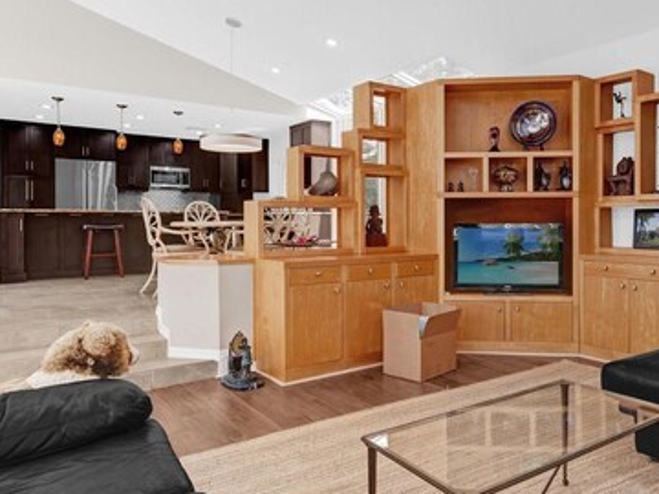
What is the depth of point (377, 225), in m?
4.99
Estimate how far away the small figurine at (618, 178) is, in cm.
465.6
